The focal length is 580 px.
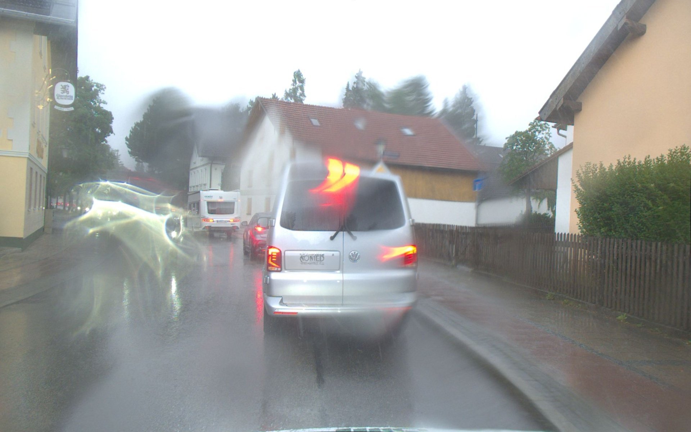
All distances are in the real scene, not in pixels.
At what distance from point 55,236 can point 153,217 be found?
1129cm

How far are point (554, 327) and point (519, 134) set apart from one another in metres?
28.4

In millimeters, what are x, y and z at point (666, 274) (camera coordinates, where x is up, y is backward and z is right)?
(-759, -7483, 4058)

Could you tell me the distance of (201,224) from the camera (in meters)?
32.0

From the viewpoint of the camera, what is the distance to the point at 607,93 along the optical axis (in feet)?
44.8

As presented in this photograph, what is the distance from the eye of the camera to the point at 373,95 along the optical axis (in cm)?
2138

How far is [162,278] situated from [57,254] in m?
3.22

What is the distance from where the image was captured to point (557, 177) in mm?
27742

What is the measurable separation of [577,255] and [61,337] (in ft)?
25.2

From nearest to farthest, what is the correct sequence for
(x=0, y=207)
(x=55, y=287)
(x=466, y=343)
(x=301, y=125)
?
(x=466, y=343)
(x=55, y=287)
(x=0, y=207)
(x=301, y=125)

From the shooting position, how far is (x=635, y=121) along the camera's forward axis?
1293cm

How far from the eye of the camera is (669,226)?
759cm

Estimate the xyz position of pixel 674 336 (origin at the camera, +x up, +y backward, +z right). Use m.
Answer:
(-1.45, -7.12, 3.97)

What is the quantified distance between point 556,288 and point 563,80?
5.82m

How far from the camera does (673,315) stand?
730 centimetres

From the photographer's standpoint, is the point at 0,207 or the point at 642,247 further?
the point at 0,207

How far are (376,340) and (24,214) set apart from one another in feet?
51.2

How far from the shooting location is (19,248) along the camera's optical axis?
17972mm

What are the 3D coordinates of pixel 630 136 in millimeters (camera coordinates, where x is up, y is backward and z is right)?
(1615, -13018, 6264)

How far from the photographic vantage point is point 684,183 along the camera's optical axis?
7.20 meters

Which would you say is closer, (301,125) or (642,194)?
(642,194)

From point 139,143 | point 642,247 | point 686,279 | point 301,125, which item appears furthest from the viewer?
point 139,143

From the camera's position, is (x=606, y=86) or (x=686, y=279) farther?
(x=606, y=86)
